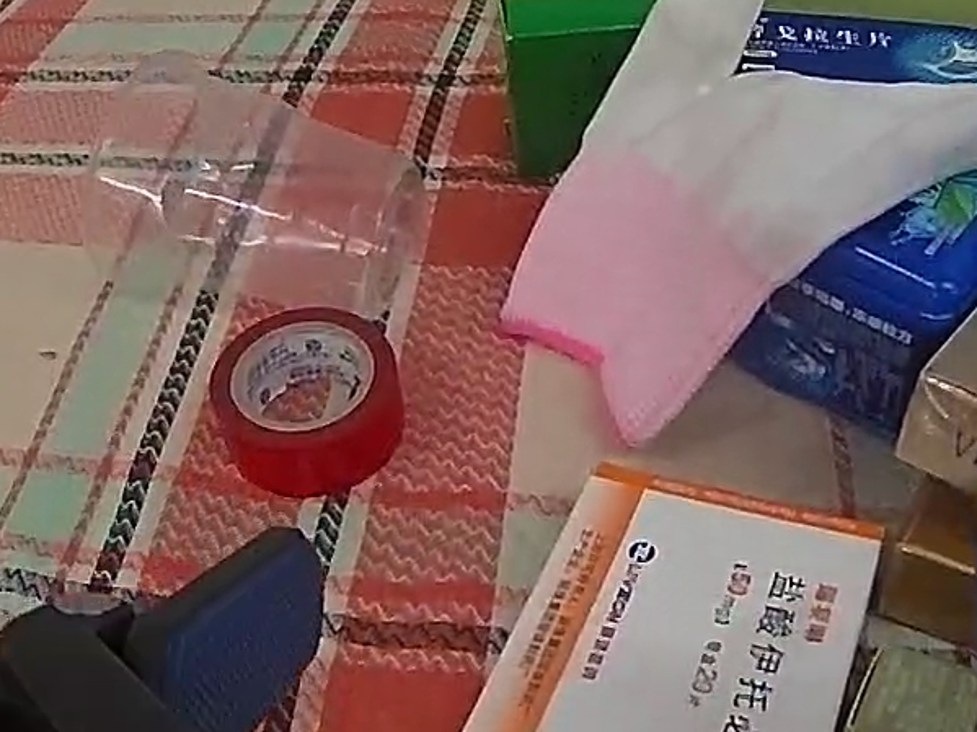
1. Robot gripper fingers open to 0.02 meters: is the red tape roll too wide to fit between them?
yes
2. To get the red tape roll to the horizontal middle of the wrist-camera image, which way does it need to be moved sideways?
right
